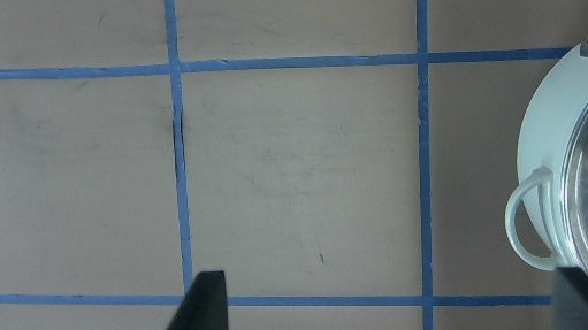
Where in the image can you see the pot?
(547,133)
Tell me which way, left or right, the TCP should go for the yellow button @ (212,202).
I don't see the yellow button anywhere in the frame.
